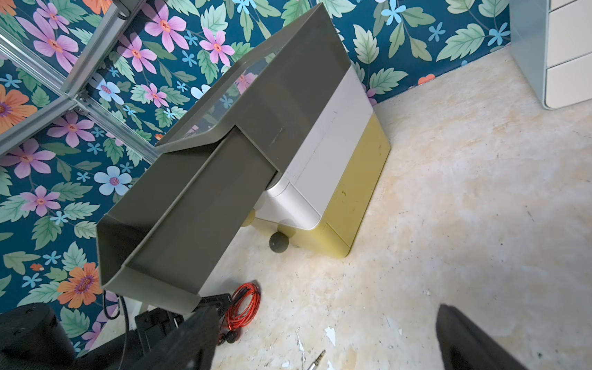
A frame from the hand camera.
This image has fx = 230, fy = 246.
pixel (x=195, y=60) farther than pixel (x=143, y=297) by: 0.404 m
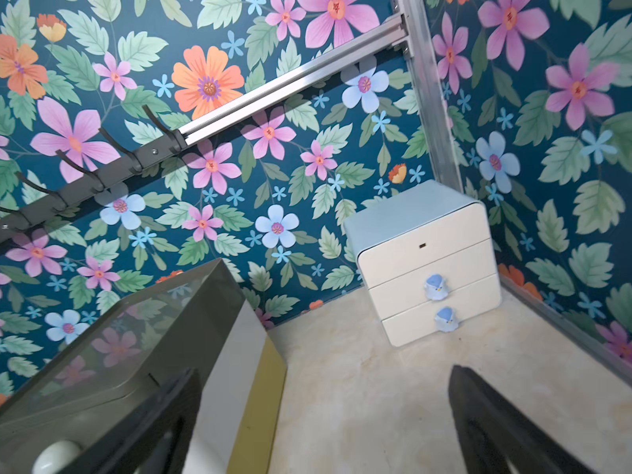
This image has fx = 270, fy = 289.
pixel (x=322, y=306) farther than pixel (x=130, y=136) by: 0.118 m
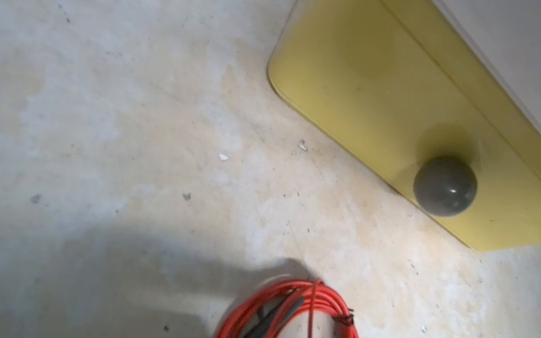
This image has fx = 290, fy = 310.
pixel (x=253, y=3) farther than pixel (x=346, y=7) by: 0.064 m
